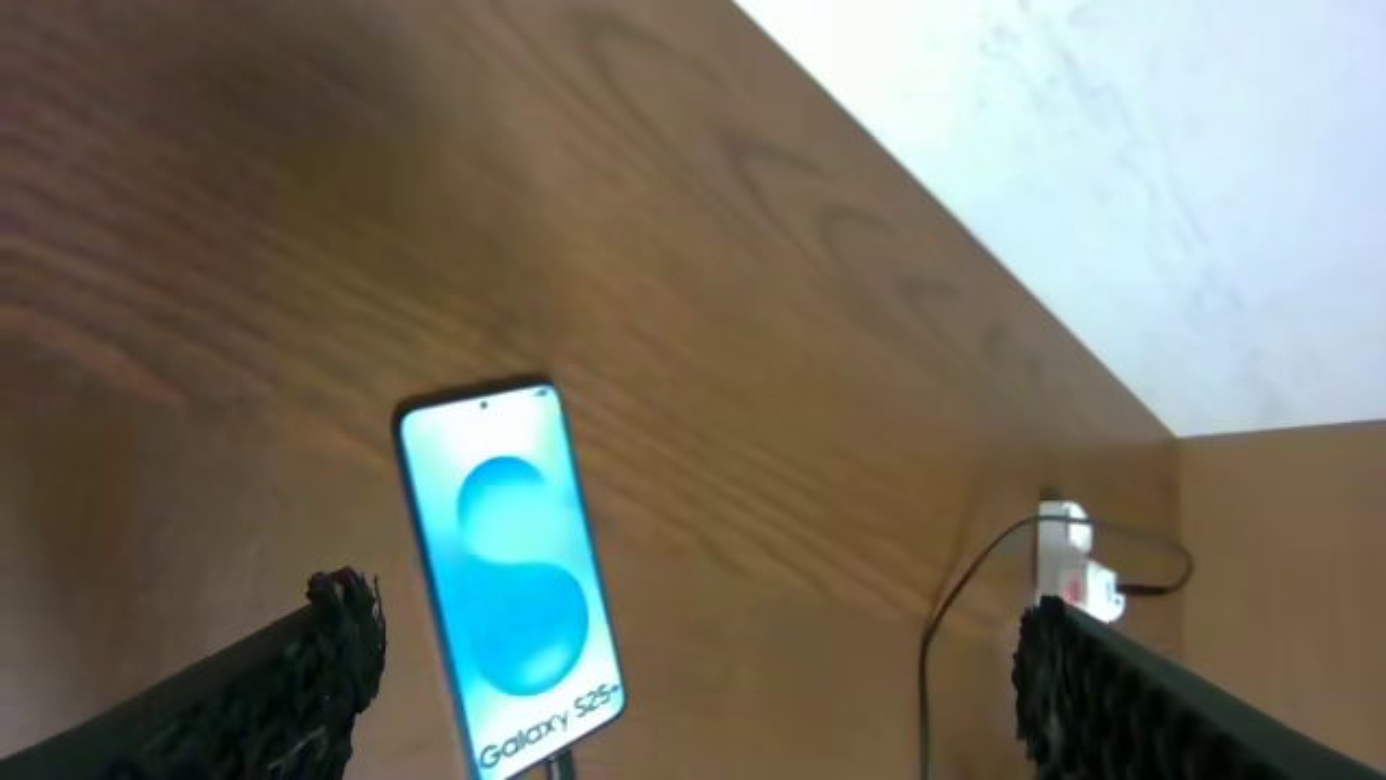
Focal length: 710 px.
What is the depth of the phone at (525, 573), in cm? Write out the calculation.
True size ≈ 7.3 cm
Edge pixels: (432, 594), (594, 558)
Apparent size = √((594 − 432)² + (594 − 558)²) = 166 px
Distance = focal length × true size ÷ apparent size = 710 × 7.3 ÷ 166 = 31.2 cm
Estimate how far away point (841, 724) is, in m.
0.435
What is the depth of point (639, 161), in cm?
38.5
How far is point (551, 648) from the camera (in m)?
0.303
